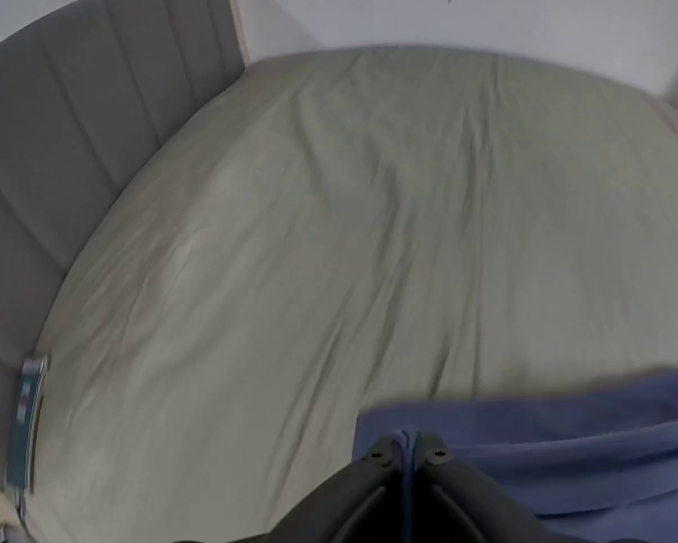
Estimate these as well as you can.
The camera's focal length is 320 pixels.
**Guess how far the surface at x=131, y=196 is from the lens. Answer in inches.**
Roughly 17.9 inches

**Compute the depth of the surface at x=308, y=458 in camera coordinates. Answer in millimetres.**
Roughly 189 millimetres

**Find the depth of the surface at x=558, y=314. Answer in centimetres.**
Roughly 22.1 centimetres

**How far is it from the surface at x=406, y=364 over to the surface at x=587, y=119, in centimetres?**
Roughly 58.5 centimetres

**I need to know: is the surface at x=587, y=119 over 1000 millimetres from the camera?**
No

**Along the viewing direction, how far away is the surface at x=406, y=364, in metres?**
Roughly 0.220 metres

